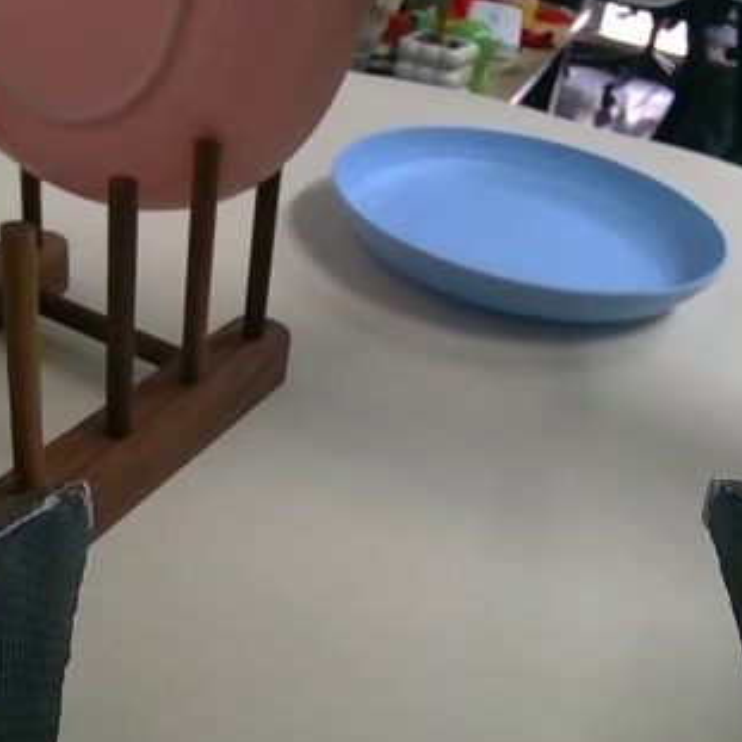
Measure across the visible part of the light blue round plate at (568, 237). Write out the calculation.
Physical size ≈ 19.2 cm
Edge pixels: (333, 183), (717, 271)
Size in pixels = √((717 − 333)² + (271 − 183)²) = 394 px
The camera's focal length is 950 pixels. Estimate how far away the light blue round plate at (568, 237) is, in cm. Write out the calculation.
Distance = focal length × physical size ÷ size in pixels = 950 × 19.2 ÷ 394 = 46.3 cm
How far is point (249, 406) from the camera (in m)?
0.324
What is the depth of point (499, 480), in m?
0.313
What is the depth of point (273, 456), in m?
0.309
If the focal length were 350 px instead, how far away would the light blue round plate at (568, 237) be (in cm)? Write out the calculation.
Distance = focal length × physical size ÷ size in pixels = 350 × 19.2 ÷ 394 = 17.1 cm
